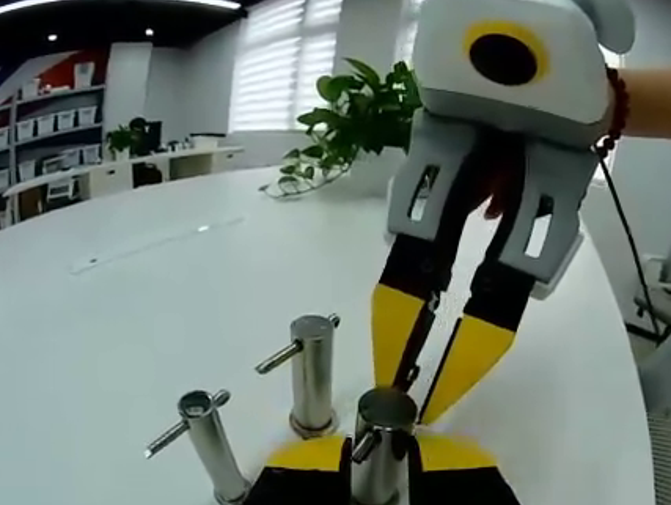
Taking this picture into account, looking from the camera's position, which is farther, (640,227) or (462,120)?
(640,227)

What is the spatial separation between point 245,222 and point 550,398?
1.601 feet

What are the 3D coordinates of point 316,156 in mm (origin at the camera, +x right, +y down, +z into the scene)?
(-47, -225, 757)

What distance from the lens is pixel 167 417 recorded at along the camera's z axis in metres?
0.15

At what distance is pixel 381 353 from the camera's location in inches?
4.77

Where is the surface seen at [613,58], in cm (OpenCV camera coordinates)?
(179.0, -142.1, 135.5)

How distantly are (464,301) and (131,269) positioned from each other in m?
0.37

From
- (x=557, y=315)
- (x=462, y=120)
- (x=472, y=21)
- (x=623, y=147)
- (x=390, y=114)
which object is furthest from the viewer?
(x=623, y=147)

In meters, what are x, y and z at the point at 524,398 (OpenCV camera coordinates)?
(0.123, 0.095, 0.177)

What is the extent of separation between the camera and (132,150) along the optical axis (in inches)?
111.16

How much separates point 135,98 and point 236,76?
1857mm

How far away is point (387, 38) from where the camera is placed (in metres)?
2.43

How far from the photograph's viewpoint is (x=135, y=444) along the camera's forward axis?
0.13 meters

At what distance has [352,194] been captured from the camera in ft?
2.69

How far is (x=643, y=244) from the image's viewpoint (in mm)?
1503

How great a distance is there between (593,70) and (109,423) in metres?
0.28

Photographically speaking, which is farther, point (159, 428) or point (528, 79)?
point (159, 428)

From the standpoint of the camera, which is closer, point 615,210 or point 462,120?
point 462,120

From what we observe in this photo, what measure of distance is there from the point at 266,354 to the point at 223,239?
0.27 metres

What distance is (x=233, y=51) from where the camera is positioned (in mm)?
3859

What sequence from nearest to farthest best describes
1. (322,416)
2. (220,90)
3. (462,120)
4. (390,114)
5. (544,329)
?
(462,120), (322,416), (544,329), (390,114), (220,90)

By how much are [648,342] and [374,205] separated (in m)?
2.25

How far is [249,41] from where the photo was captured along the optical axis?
3.63 meters
